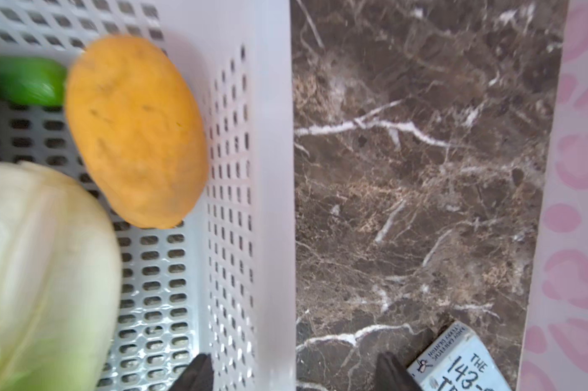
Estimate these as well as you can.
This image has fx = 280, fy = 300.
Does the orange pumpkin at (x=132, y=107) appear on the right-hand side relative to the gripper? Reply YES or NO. NO
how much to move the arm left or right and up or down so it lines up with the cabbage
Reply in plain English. 107 mm left and 26 mm up, then it's aligned.
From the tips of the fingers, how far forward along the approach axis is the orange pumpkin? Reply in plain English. It's 69 mm.
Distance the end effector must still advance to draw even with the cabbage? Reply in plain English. Estimated 28 mm.
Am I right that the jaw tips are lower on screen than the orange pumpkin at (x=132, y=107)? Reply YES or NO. YES.
